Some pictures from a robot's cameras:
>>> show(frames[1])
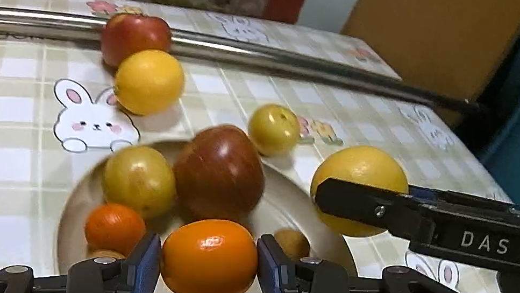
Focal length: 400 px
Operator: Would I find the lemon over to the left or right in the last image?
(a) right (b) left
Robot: (b) left
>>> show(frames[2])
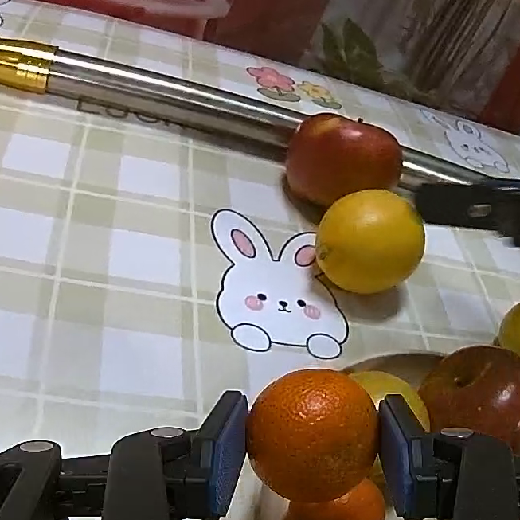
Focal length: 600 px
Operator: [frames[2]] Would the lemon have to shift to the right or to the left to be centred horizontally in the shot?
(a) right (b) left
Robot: (b) left
